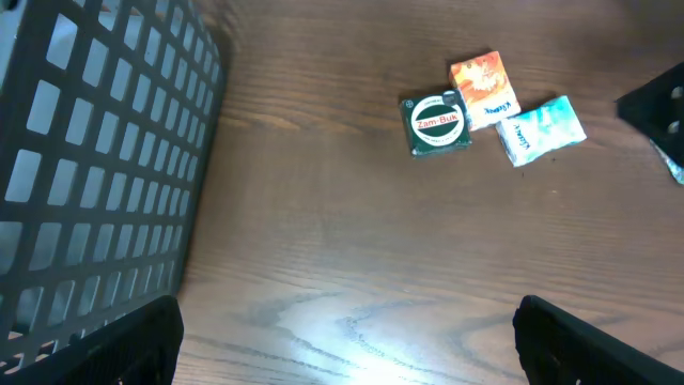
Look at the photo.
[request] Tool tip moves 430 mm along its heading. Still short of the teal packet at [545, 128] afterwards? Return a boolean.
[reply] False
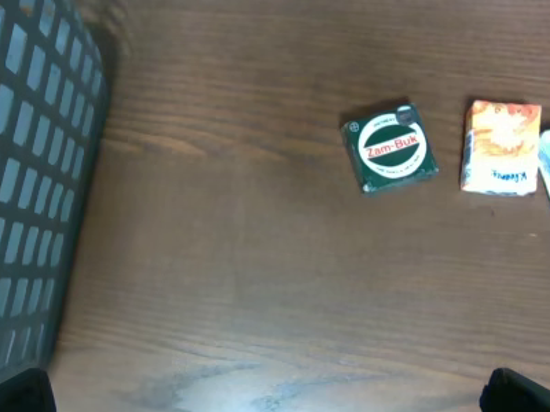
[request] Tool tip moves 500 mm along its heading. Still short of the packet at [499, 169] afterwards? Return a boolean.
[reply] False
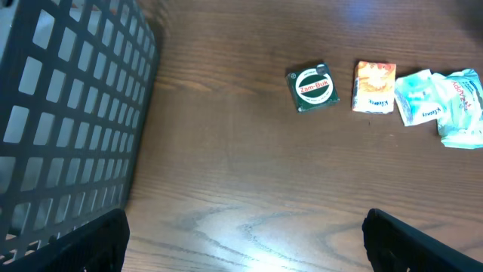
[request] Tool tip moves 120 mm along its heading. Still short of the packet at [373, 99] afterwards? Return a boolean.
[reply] True
